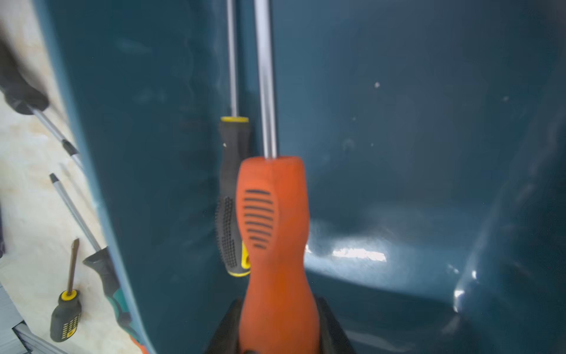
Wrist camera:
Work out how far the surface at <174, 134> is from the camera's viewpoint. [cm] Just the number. 8.7
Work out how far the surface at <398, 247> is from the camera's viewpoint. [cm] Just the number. 10.6
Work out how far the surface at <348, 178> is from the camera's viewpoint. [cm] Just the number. 10.3
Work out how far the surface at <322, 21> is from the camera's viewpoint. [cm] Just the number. 8.6
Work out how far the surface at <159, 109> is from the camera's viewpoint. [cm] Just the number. 7.9
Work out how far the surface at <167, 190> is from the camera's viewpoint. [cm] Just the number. 8.8
